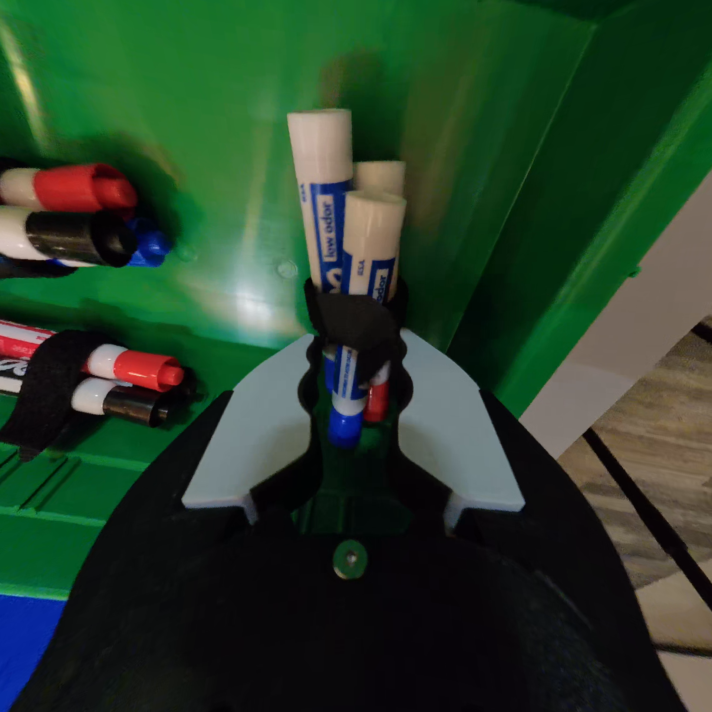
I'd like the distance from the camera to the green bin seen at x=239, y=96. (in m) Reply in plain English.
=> The range from the camera to the green bin seen at x=239, y=96 is 0.101 m.
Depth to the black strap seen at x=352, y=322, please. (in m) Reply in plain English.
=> In camera coordinates, the black strap seen at x=352, y=322 has a depth of 0.112 m.
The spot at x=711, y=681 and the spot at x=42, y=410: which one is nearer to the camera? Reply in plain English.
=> Weighing the spot at x=711, y=681 against the spot at x=42, y=410 for camera distance, the nearer is the spot at x=42, y=410.
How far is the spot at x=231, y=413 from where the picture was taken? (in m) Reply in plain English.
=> The camera depth at the spot at x=231, y=413 is 0.084 m.
